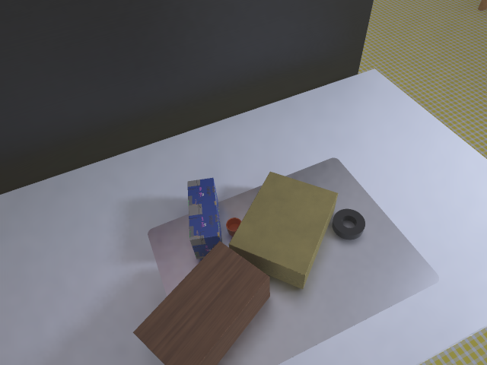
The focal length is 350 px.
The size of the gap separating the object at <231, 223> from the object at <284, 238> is 8 mm.
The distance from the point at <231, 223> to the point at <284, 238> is 149 mm.
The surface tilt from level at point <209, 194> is 0°.
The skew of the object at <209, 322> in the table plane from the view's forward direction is 44°.
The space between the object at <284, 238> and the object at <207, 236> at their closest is 20 mm.
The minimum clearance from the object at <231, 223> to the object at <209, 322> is 64 mm.
